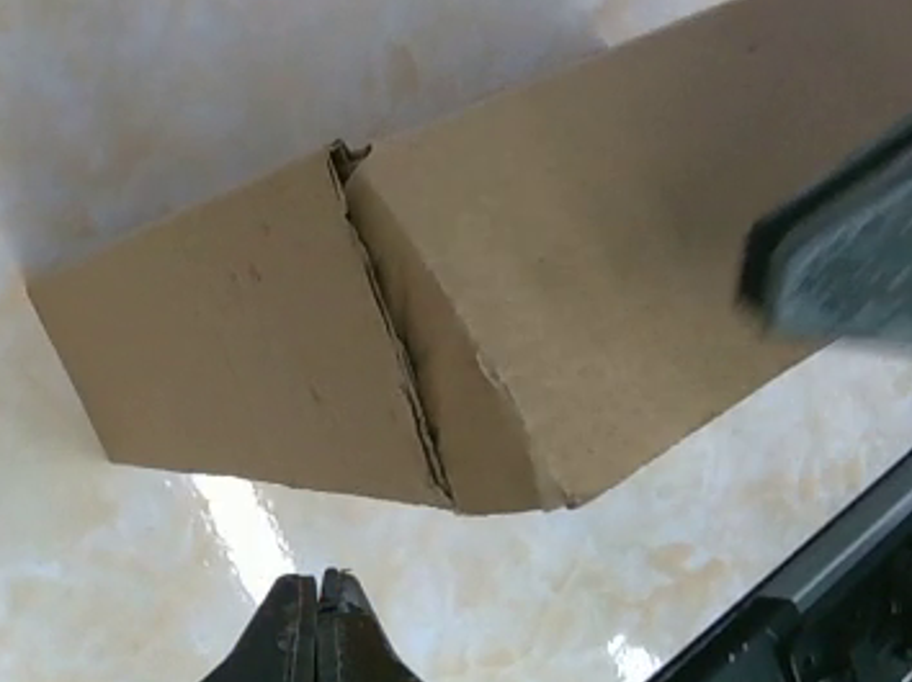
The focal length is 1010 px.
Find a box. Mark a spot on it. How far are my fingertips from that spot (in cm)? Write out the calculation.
Where the fingertips would meet: pixel (318, 599), depth ≈ 14.9 cm
Box: pixel (467, 315), depth ≈ 14.1 cm
Ahead = object depth - fingertip depth = 14.1 - 14.9 = -0.8 cm
Right of the fingertips ≈ 2.1 cm
Down from the fingertips ≈ -4.1 cm
Total distance = sqrt(ahead^2 + right^2 + down^2) = sqrt((-0.8)^2 + 2.1^2 + (-4.1)^2) = 4.7 cm
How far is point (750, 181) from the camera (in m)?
0.164
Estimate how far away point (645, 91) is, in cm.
16.4
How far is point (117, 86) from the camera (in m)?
0.310
